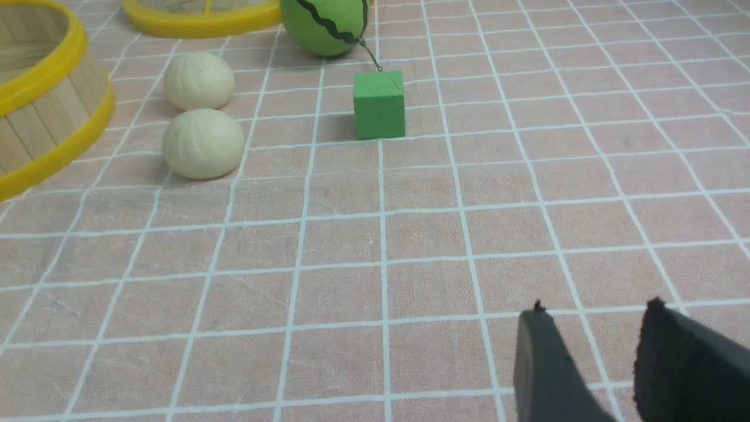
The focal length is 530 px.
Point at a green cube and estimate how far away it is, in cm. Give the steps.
Pixel: (378, 87)
Opposite edges: (377, 72), (381, 137)
Apparent size = sqrt((381 - 377)**2 + (137 - 72)**2) = 65 px
Physical size ~ 4.7 cm
Distance = focal length * physical size / apparent size = 530 * 4.7 / 65 = 38.3 cm
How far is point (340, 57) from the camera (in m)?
0.48
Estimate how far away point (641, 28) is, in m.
0.48
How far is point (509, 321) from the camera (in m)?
0.26
